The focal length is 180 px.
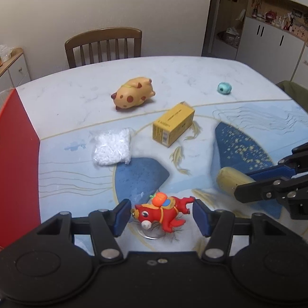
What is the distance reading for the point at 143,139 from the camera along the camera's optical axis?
261 mm

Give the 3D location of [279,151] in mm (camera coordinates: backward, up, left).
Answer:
(-259, 8, -223)

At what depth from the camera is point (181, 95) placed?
348mm

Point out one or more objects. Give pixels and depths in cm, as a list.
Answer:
- table [71, 99]: 33.4 cm
- red toy [163, 213]: 14.9 cm

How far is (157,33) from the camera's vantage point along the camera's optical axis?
3.247 feet

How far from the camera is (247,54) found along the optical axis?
1915mm

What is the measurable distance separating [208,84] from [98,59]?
32.73 inches

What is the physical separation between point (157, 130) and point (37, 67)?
1.106m

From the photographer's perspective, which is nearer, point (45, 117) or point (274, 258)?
point (274, 258)

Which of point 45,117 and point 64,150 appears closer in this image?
point 64,150

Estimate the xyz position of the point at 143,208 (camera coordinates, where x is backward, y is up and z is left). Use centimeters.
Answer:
(-15.1, -4.8, 1.0)

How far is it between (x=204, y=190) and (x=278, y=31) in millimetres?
2307

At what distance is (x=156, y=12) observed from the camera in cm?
86.6

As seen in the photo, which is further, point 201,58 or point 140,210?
point 201,58

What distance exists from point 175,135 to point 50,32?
107.2cm

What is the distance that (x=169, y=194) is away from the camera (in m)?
0.204

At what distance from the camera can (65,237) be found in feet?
0.223

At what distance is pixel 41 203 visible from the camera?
7.31 inches
